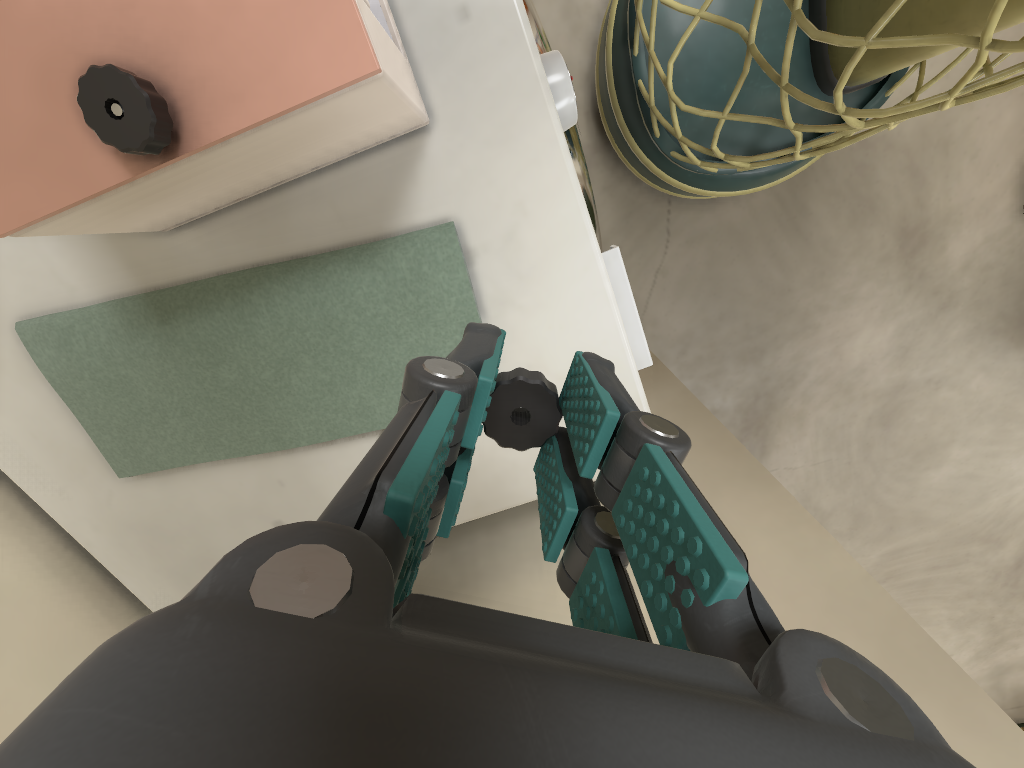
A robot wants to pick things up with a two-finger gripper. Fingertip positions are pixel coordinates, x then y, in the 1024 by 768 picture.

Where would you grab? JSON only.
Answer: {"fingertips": [[132, 38], [147, 185]]}

